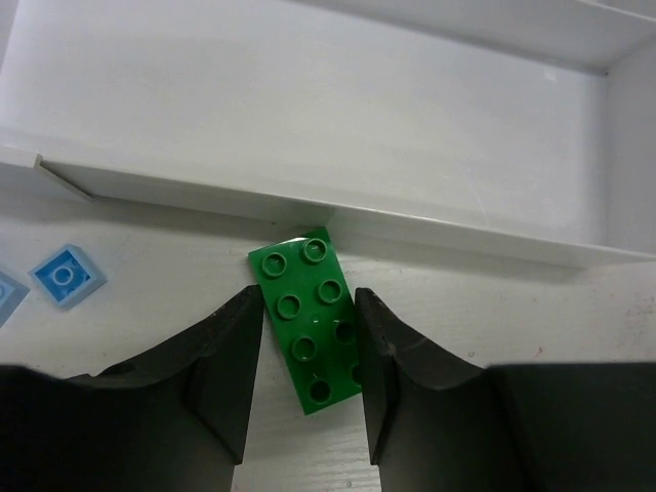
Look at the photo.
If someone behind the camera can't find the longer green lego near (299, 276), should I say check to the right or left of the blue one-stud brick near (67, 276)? Right.
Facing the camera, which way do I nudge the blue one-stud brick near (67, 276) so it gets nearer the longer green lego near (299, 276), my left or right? Left.
